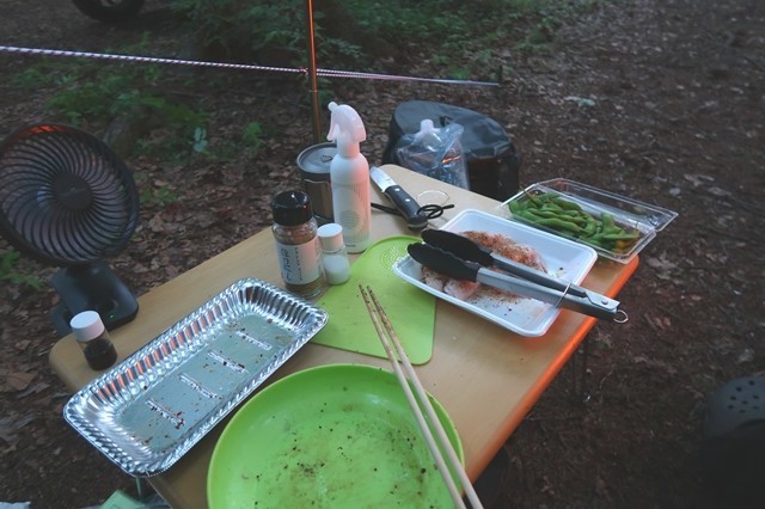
What does the spray bottle seen at 349,177 measure across? roughly 1.5 in
Quick one: the black stuff sack or the metal tong, which is farther out from the camera? the black stuff sack
how long is the spray bottle seen at 349,177 roughly 5.9 in
Before the grasp: does the white plastic tray seen at 510,305 fit within a 3 in grip aperture? Yes or no? no
Longest visible extent of the seasoning bottle seen at 297,243? roughly 4.0 in
